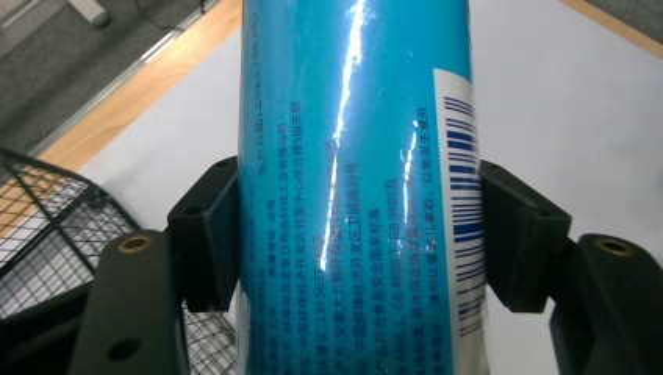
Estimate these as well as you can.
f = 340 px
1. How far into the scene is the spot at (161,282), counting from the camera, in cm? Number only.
6.3
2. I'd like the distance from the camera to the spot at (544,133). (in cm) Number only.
30.7
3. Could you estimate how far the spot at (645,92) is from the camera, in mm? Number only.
314
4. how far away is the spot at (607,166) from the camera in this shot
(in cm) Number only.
29.6
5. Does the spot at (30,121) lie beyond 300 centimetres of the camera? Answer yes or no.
no
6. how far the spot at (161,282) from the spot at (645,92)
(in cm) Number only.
42.3
